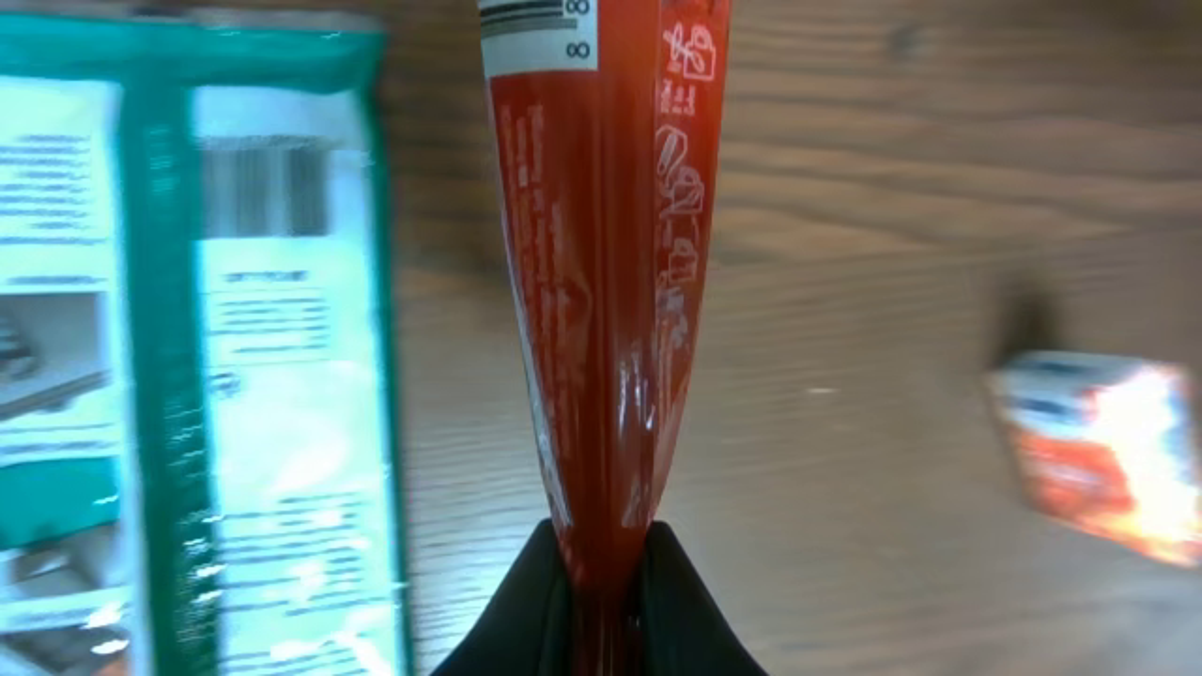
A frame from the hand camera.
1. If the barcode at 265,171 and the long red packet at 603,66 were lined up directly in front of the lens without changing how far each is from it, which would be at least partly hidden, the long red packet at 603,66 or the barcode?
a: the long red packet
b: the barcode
b
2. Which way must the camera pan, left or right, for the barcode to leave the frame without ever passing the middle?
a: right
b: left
a
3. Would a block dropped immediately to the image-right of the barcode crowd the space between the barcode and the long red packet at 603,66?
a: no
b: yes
b
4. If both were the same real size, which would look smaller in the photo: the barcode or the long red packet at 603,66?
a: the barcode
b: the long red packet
a
